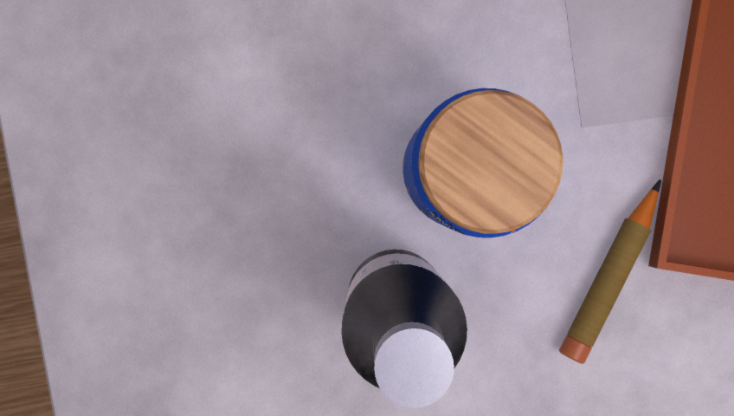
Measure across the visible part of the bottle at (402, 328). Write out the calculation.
Physical span ~ 5.9 cm
Endpoints: (363, 378), (442, 278)
Apparent span = sqrt((442 - 363)**2 + (378 - 278)**2) = 127 px
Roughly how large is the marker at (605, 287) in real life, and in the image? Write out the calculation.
Physical span ~ 12.2 cm
Endpoints: (570, 358), (660, 180)
Apparent span = sqrt((660 - 570)**2 + (358 - 180)**2) = 199 px
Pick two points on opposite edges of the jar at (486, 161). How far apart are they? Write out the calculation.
Physical span ~ 7.4 cm
Endpoints: (437, 222), (534, 105)
Apparent span = sqrt((534 - 437)**2 + (222 - 105)**2) = 152 px
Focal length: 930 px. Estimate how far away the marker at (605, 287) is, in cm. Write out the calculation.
Depth = focal length * physical span / apparent span = 930 * 12.2 / 199 = 57.0 cm
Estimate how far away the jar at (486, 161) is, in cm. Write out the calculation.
Depth = focal length * physical span / apparent span = 930 * 7.4 / 152 = 45.3 cm
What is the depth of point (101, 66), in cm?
57.9
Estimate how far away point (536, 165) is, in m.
0.439
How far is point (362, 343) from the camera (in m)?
0.416
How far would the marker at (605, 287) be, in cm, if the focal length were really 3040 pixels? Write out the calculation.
Depth = focal length * physical span / apparent span = 3040 * 12.2 / 199 = 186.4 cm
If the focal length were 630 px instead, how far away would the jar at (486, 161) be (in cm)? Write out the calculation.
Depth = focal length * physical span / apparent span = 630 * 7.4 / 152 = 30.7 cm
